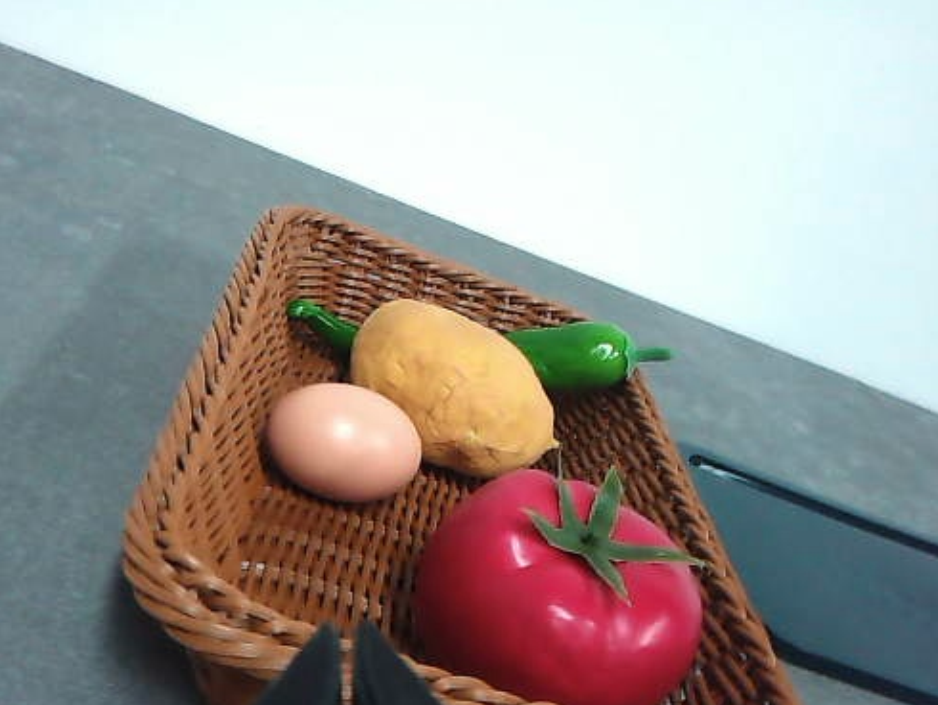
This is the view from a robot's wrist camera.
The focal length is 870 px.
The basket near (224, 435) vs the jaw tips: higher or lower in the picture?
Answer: Higher.
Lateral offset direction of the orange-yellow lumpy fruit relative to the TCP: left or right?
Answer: Right.
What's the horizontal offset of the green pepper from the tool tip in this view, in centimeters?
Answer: 10.5 cm to the right.
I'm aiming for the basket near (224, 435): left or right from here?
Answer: Left.
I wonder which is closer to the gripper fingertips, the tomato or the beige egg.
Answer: The tomato.
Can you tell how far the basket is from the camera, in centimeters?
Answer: 27.2 cm.
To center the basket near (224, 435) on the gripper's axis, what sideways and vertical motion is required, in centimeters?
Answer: 3.9 cm to the left, then 2.3 cm down.
